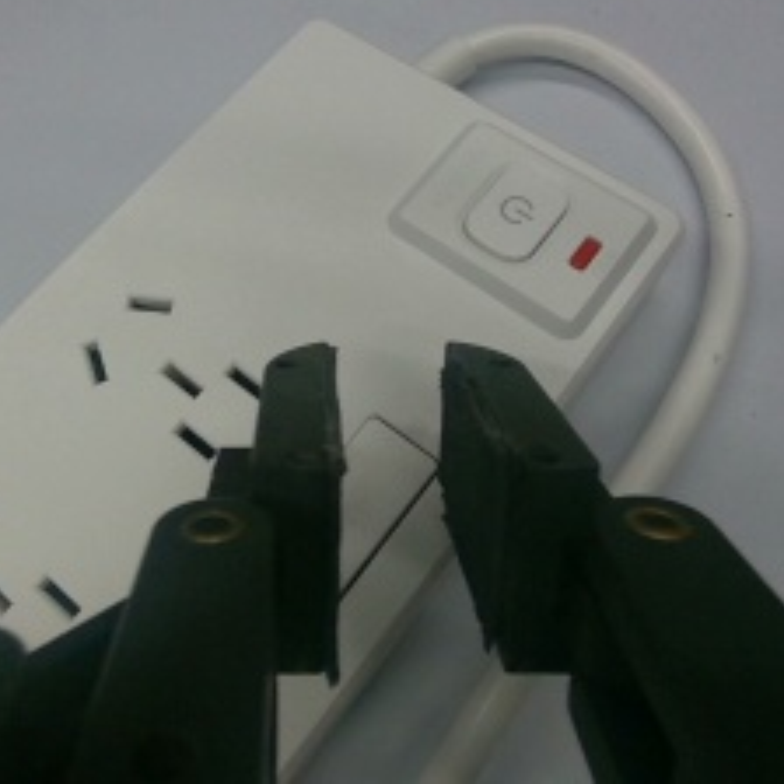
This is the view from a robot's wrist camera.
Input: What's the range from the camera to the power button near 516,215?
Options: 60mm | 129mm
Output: 129mm
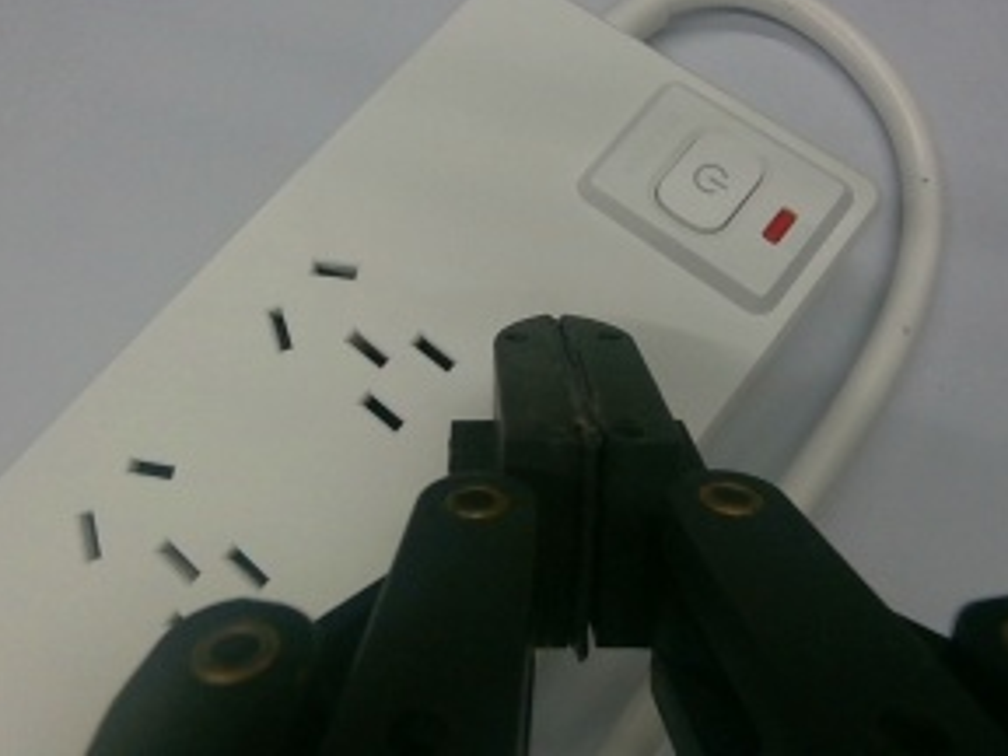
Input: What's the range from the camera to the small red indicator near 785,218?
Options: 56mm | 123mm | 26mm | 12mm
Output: 123mm
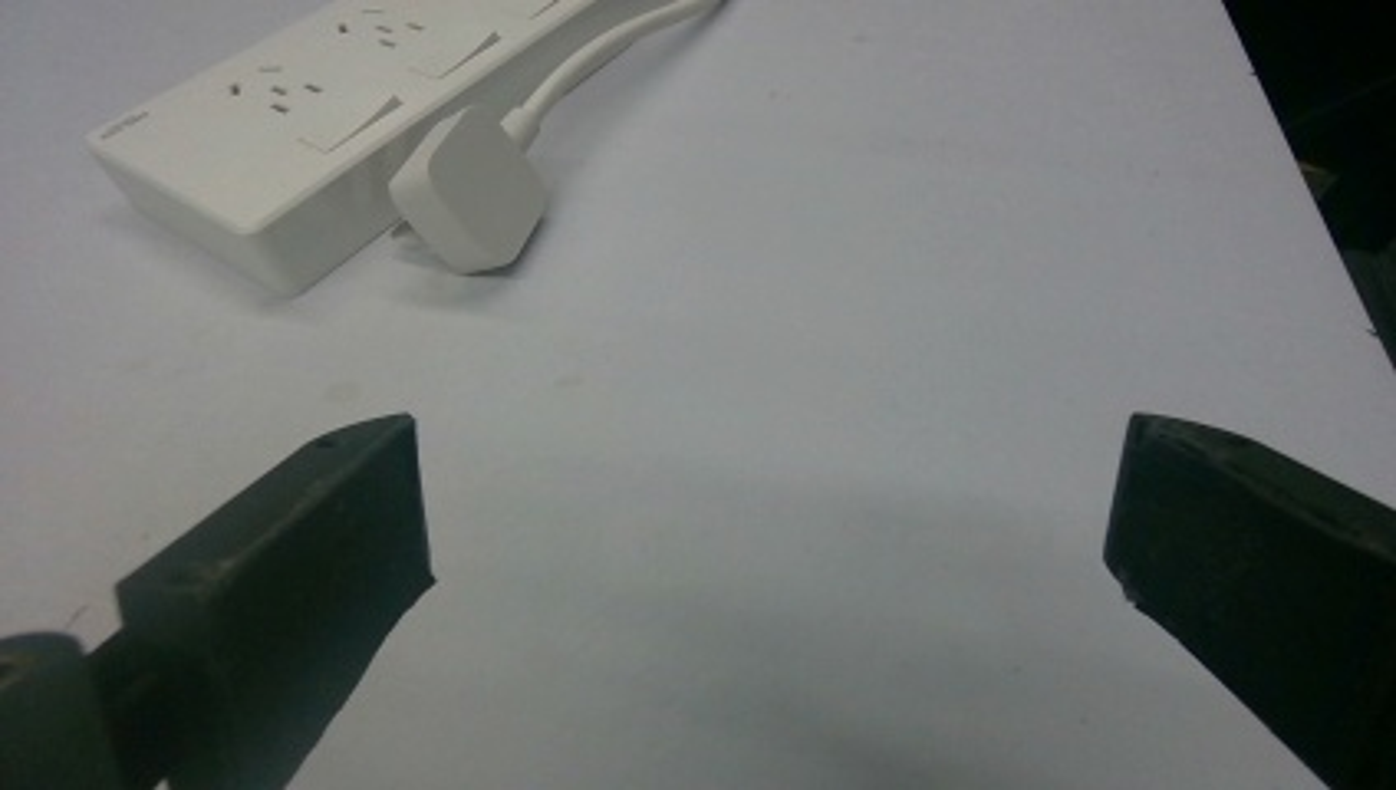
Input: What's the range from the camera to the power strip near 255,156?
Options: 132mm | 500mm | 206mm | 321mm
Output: 206mm
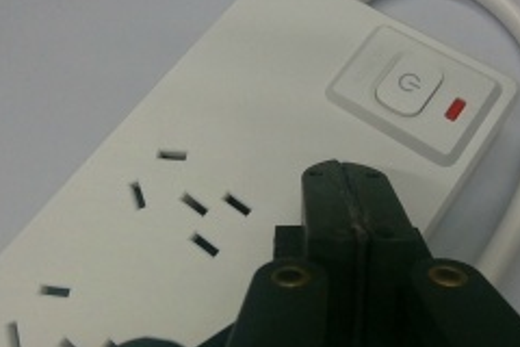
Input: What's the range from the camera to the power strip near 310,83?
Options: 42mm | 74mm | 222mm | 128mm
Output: 128mm
